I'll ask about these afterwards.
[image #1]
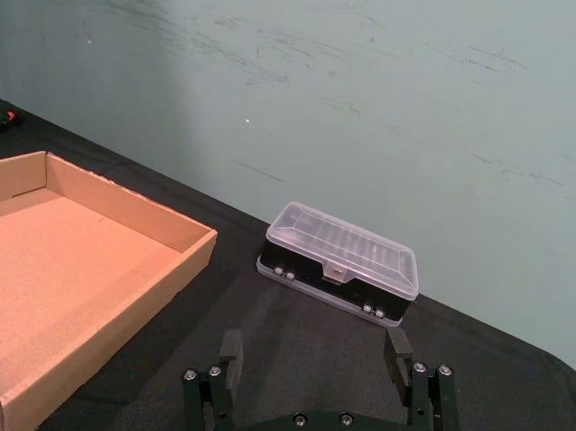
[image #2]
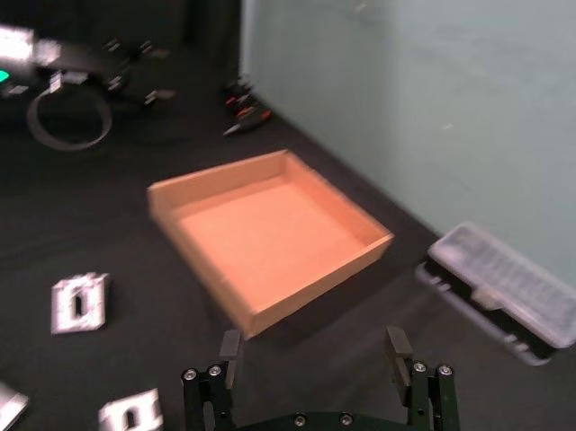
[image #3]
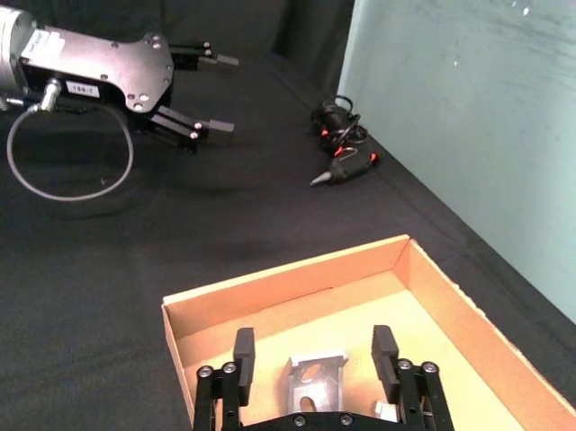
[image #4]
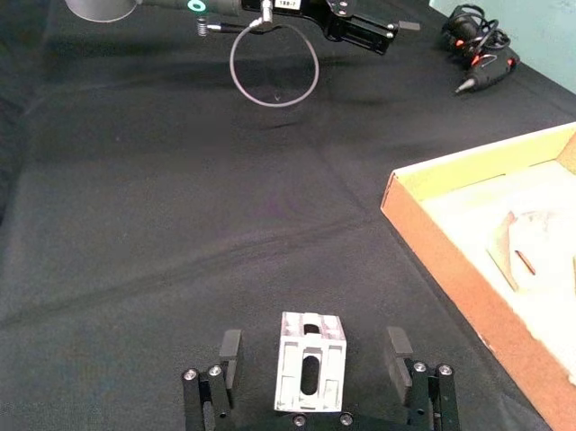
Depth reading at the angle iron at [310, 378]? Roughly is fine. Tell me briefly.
Around 185mm.
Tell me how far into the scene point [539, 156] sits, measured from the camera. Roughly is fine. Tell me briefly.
Estimated at 321mm.
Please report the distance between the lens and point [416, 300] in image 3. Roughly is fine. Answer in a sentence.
It's 301mm away.
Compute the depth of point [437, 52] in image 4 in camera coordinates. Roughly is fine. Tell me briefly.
Roughly 482mm.
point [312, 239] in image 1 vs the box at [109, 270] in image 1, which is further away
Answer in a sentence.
It's point [312, 239] in image 1.
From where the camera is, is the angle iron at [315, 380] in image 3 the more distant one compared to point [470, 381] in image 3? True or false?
false
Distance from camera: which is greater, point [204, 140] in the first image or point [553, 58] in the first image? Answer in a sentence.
Point [204, 140] in the first image is the farther one.
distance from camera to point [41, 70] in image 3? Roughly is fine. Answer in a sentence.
The camera is 240mm from point [41, 70] in image 3.
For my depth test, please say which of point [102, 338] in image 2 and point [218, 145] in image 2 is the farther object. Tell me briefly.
Looks like point [218, 145] in image 2.
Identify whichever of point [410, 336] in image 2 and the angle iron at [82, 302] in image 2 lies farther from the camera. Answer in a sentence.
Point [410, 336] in image 2 lies farther out.
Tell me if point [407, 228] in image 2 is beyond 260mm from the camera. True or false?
true
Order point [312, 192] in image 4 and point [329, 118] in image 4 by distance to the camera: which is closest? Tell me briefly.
Point [312, 192] in image 4, it seems.
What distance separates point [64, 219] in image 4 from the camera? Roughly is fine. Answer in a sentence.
Its depth is about 256mm.
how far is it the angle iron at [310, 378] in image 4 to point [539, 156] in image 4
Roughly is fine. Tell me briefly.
Around 293mm.
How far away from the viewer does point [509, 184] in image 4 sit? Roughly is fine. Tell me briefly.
Looks like 311mm.
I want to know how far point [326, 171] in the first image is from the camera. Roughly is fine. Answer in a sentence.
It's about 690mm away.
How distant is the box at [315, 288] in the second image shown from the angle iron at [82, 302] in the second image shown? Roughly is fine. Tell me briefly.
Looks like 210mm.
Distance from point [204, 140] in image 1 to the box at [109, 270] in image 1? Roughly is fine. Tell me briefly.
503mm
